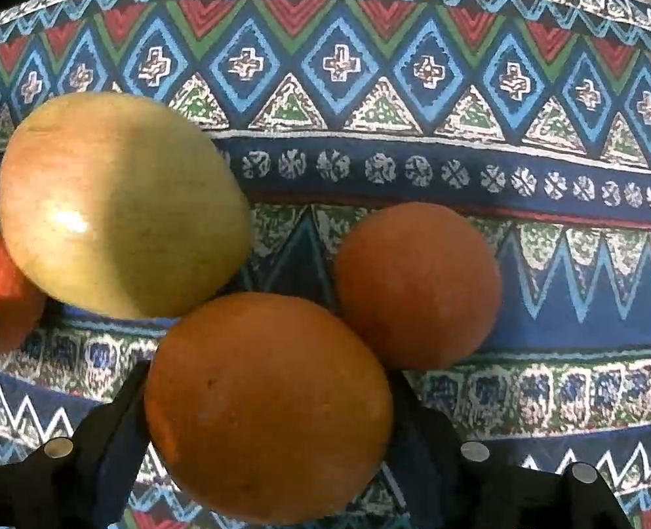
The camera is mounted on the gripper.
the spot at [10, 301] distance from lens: 4.1in
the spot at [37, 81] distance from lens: 5.4in
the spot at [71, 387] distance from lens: 5.1in
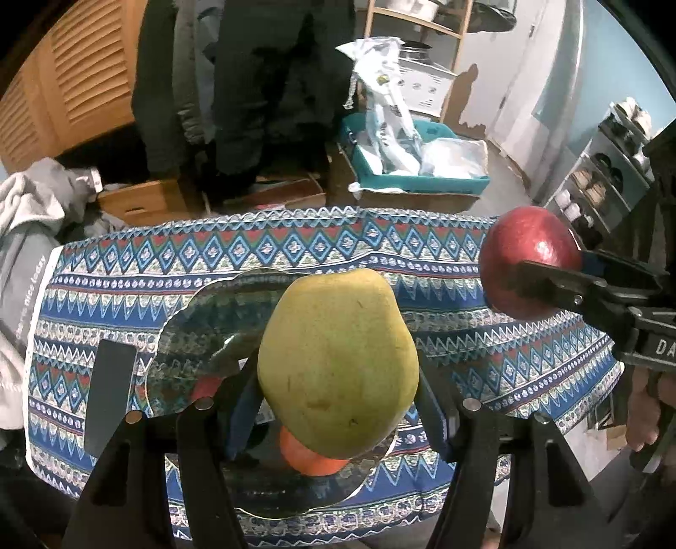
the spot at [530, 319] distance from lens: 4.7in
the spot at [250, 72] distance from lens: 12.1in
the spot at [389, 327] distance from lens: 3.2in
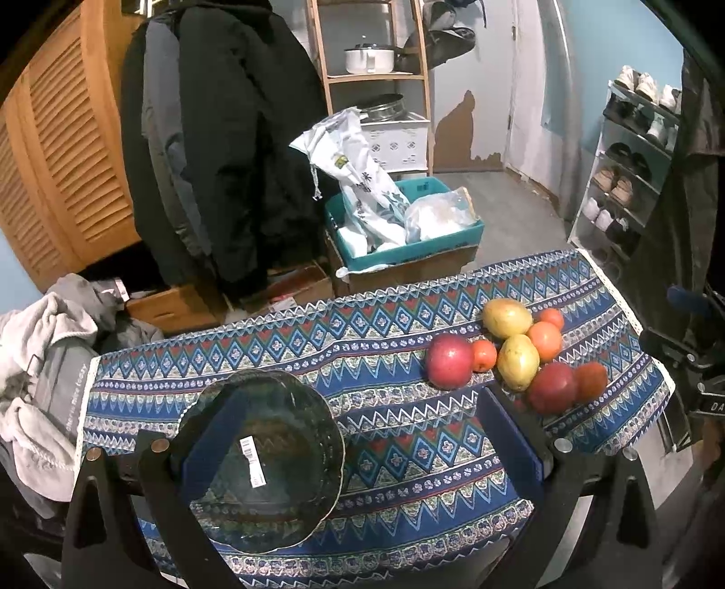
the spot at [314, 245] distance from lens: 33.6in
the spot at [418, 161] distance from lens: 29.4in
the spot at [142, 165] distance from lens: 15.8in
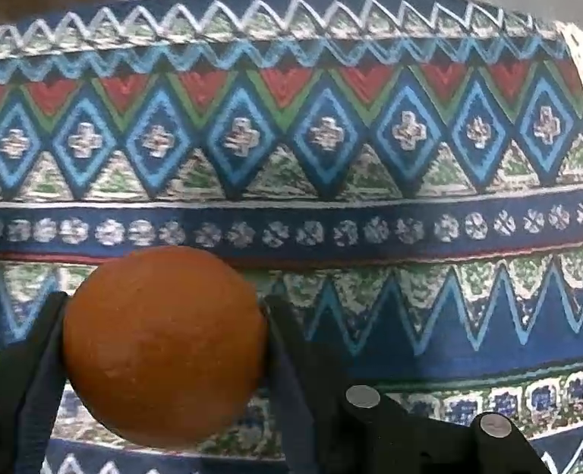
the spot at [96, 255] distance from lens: 7.4in
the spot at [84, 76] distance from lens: 7.4in
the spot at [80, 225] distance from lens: 7.4in
